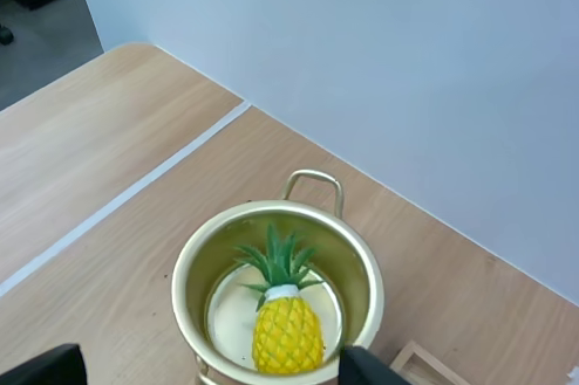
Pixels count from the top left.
will need to grip the golden pot near column 345, row 261, how wide is it
A. 16 cm B. 9 cm
A
Give me the depth of the pineapple near column 287, row 336.
A. 34 cm B. 17 cm C. 65 cm D. 9 cm
A
